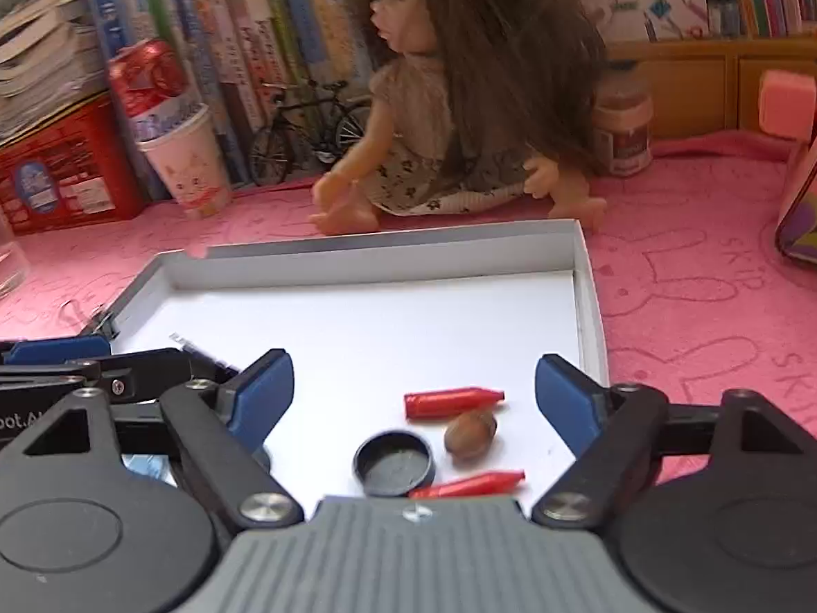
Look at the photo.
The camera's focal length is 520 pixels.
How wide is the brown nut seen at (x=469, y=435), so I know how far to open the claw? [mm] 22
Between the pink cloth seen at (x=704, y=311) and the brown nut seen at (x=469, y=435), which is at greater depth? pink cloth
